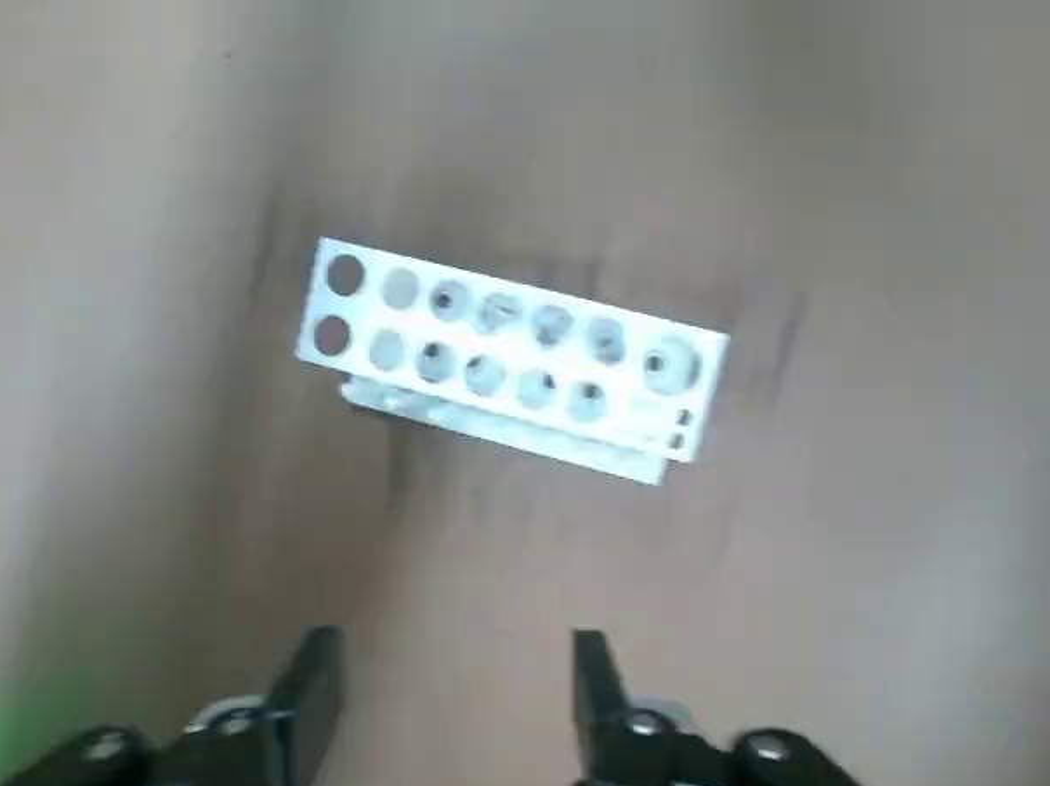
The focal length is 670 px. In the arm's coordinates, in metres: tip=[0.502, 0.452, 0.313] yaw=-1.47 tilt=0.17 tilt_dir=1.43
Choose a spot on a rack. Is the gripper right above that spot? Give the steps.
Rack: pixel (512, 356)
Where the gripper would land: (560, 467)
Gap right in the picture: about -0.019 m
Gap up in the picture: about 0.072 m
Picture right, in the arm's axes = (cos(yaw), sin(yaw)) = (cos(-1.47), sin(-1.47)) = (0.101, -0.995)
Picture up, in the arm's axes = (-sin(yaw), cos(yaw)) = (0.995, 0.101)
Move = gap right * picture right + gap up * picture up = -0.019 * (0.101, -0.995) + 0.072 * (0.995, 0.101) = (0.070, 0.026) m
New position = tip + move = (0.502, 0.452) + (0.070, 0.026) = (0.572, 0.478) m
Length of the move = sqrt(0.070^2 + 0.026^2) = 0.075 m
Lined up (within 0.02 m)? 0.075 >= 0.02, so no
